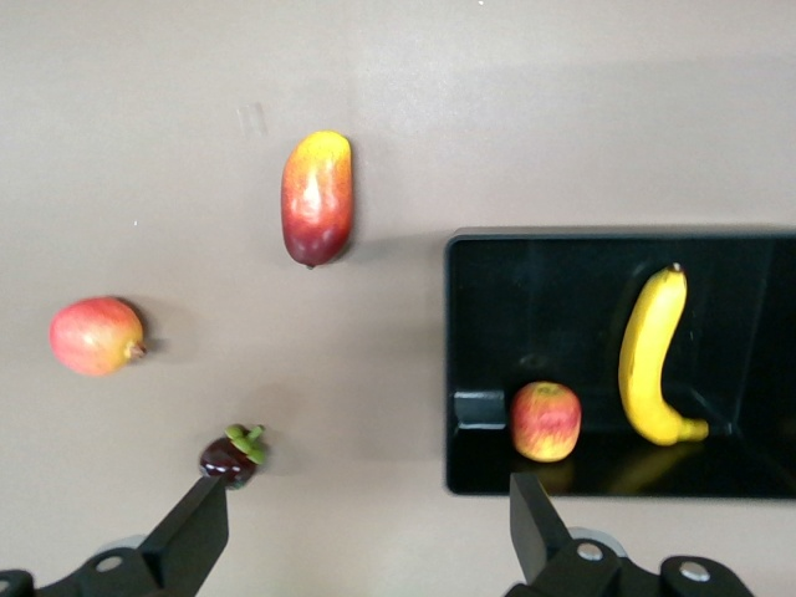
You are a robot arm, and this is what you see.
The camera's distance to the banana comes out to 0.45m.
Based on the photo, the length of the oval red-and-yellow fruit located at (316, 199) is estimated at 0.12m.
The apple measures 0.07m across.
In the real scene, the small dark mangosteen located at (234, 455) and the box located at (596, 236) are separated by 0.43m, point to point.
